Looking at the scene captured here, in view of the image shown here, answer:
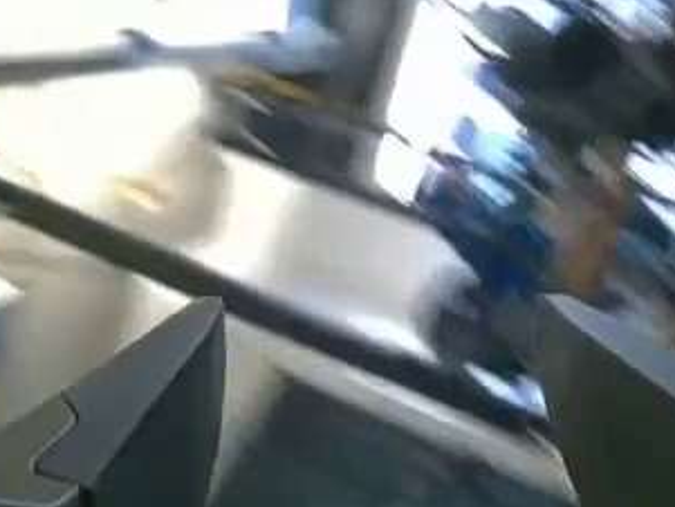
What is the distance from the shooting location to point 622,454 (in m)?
0.083

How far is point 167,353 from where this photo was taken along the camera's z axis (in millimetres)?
84

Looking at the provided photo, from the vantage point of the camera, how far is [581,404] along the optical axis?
91 millimetres

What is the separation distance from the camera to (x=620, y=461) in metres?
0.083

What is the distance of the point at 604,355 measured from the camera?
8.5 cm

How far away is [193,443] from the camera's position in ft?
0.283

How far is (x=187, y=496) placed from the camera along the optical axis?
0.276ft

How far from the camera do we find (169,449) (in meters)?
0.077

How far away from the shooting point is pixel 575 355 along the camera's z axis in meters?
0.093
